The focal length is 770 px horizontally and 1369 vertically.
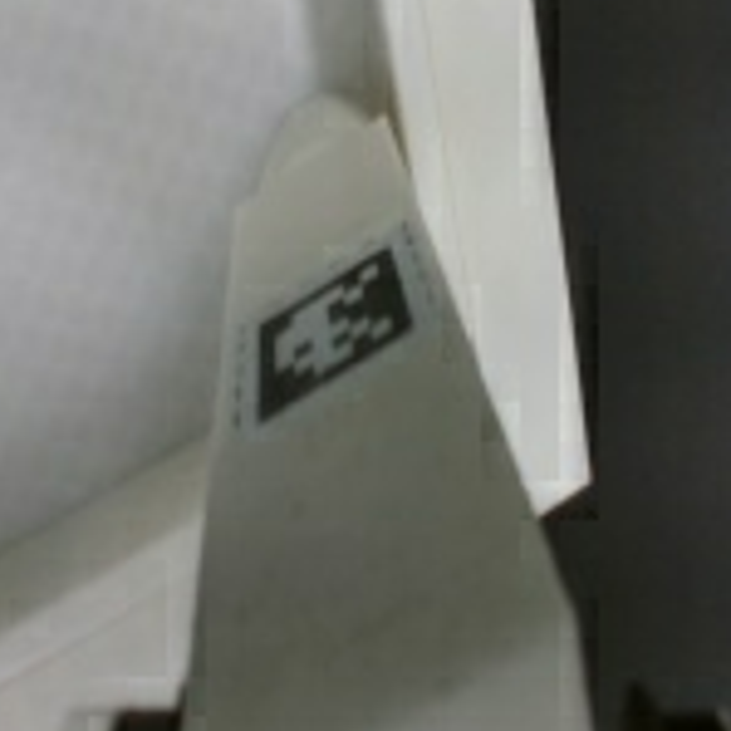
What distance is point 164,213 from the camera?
0.590 feet

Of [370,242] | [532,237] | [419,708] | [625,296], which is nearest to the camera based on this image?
[419,708]

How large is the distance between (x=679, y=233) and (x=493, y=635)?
0.155 m

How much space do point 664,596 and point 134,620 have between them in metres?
0.143

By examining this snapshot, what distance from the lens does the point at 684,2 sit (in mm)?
184

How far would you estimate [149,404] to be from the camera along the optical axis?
0.189 meters

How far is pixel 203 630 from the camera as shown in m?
0.075

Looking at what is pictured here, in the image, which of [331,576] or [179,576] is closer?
[331,576]

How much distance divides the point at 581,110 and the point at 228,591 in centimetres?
13.6

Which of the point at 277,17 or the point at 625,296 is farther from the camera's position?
the point at 625,296

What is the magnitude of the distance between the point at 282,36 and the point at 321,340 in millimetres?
82

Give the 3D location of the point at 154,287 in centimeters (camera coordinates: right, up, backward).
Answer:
(-5.0, 1.0, -18.3)

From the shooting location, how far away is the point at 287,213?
0.144m

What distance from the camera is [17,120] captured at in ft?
0.566

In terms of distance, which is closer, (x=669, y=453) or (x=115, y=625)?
(x=115, y=625)

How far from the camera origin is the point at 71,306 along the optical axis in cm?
18.2

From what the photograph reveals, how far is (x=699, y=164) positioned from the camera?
0.192 metres

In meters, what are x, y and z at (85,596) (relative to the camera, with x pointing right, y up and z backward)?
(-0.061, -0.028, -0.171)

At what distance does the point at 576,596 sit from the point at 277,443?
14.4 cm

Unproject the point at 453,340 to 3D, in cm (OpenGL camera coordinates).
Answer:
(1.0, 0.2, -9.1)

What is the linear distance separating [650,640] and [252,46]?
0.470 feet

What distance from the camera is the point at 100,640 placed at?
172 millimetres

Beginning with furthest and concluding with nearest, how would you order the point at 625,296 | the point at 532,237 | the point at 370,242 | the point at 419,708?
the point at 625,296
the point at 532,237
the point at 370,242
the point at 419,708
